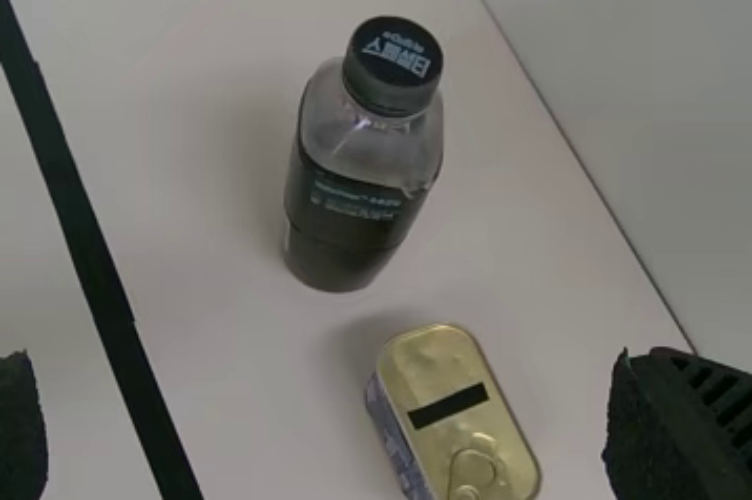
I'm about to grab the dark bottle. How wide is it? 6.8 centimetres
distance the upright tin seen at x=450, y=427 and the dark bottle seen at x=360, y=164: 13.4 centimetres
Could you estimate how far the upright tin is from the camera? 40.2 centimetres
